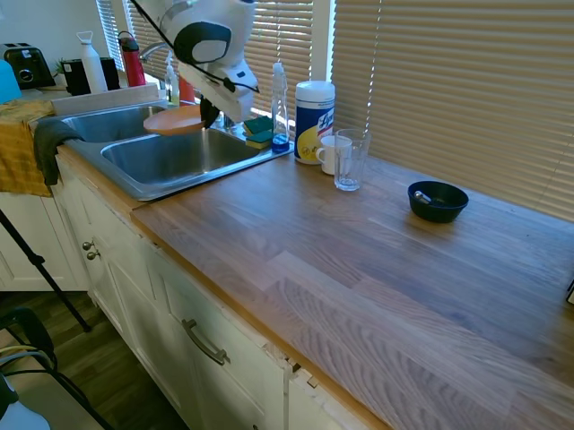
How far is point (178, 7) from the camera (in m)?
0.59
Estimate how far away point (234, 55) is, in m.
0.70
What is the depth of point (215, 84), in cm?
77.1
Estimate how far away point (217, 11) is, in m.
0.60
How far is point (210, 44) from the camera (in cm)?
61.7
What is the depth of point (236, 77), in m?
0.72
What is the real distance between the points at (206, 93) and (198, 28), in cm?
21.7
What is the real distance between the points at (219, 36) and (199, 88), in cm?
20.8
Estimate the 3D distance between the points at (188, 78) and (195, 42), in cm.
22.2
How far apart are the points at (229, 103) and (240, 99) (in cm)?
4.4
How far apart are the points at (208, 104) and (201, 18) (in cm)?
25.1
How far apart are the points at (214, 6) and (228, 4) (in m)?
0.02
